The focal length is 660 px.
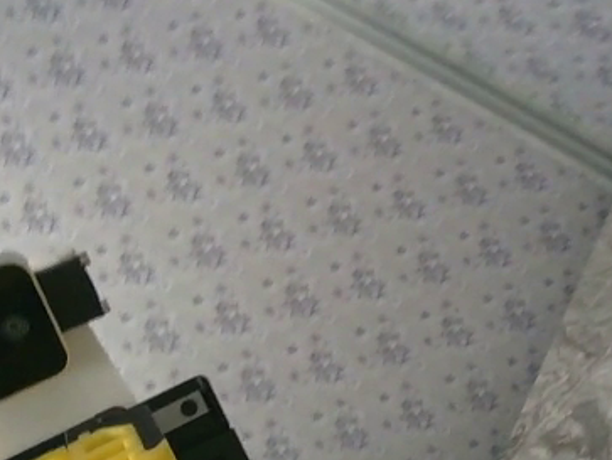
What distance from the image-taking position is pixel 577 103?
2.671 feet

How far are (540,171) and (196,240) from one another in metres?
0.46

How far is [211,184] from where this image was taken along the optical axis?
834 millimetres

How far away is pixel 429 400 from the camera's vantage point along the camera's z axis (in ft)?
2.66

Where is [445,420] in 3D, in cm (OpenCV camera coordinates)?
(17.6, 24.0, 80.7)

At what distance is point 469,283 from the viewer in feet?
2.76

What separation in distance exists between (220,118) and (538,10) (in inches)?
15.58

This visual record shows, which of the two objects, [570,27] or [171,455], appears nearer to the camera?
[171,455]

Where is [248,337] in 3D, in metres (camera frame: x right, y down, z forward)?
(-0.069, 0.133, 0.804)

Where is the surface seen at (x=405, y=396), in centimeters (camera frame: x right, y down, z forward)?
(12.5, 20.9, 80.8)

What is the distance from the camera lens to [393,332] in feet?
2.69

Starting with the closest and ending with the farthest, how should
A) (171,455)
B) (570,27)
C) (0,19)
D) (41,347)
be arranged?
(171,455)
(41,347)
(570,27)
(0,19)

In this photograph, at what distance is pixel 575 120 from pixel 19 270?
0.79 meters

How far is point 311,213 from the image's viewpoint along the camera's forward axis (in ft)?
2.75

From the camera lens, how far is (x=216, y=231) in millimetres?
824

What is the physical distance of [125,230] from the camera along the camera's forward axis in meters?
0.81

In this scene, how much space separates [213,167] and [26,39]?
27.9 cm

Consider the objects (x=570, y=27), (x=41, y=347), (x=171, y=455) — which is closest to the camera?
(x=171, y=455)

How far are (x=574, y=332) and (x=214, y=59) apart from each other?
0.55 meters

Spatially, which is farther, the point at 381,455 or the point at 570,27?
the point at 381,455

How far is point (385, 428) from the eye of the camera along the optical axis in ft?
2.62

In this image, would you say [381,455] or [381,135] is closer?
[381,455]

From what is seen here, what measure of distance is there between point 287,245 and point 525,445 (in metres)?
0.37
